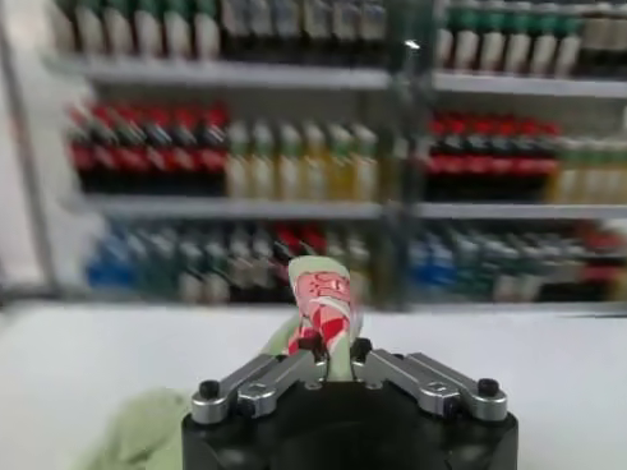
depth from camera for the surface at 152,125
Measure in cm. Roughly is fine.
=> About 114 cm
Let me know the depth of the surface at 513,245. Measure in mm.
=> About 1391 mm
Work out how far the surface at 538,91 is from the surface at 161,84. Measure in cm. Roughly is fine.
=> About 112 cm
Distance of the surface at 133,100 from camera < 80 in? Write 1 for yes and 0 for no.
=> 1
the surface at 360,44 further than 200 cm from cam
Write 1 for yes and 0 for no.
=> 0
